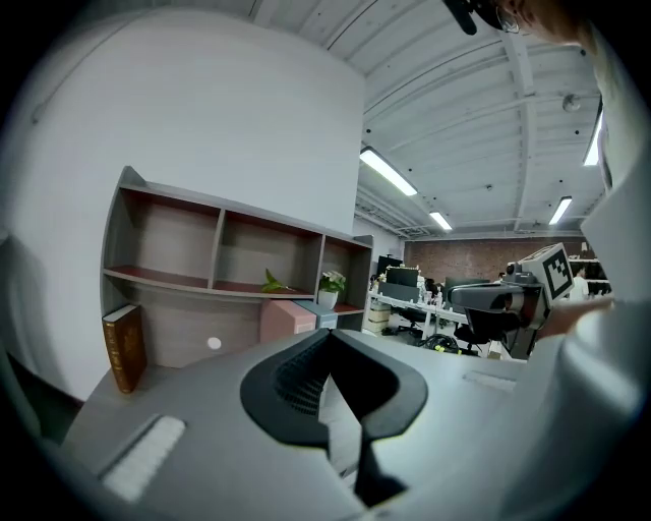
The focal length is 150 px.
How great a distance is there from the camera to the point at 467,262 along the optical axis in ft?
11.739

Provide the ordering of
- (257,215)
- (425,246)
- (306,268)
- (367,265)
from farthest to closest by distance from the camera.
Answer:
(425,246), (367,265), (306,268), (257,215)

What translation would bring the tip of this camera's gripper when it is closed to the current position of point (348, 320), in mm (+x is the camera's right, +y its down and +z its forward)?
(94, 248, 572)

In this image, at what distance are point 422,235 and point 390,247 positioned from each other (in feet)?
3.822

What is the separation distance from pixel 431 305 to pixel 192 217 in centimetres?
268.1

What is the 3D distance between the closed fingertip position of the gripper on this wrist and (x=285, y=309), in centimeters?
28.7

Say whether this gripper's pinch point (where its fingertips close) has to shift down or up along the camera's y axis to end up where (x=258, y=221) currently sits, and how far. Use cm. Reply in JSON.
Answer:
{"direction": "up", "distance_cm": 15.6}

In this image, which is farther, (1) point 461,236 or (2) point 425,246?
(2) point 425,246

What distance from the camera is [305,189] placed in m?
0.603

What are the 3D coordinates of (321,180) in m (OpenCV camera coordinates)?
(-0.020, -0.335, 0.646)

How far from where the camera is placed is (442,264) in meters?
4.146

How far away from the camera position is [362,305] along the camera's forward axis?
62.7 centimetres

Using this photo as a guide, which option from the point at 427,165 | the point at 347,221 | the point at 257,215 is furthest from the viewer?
the point at 427,165

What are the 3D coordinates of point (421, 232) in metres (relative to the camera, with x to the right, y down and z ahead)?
(3.022, -0.734, 4.406)

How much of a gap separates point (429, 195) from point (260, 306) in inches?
137.77

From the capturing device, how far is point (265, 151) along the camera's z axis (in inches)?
19.72

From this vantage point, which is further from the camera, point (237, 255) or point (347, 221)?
point (347, 221)

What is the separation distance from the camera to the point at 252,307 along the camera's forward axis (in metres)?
0.501

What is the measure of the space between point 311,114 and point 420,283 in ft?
9.429

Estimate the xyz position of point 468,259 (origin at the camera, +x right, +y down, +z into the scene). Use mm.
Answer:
(4159, 130, 3561)

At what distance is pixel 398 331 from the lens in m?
2.812

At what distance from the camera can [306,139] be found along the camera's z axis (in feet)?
1.947

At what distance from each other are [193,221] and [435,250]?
562.7cm

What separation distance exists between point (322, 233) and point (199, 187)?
1.430ft

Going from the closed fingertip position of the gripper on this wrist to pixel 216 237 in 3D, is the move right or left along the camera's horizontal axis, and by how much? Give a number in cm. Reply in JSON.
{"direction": "left", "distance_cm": 27.6}

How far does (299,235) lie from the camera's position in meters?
0.562

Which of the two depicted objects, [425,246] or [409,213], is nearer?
[409,213]
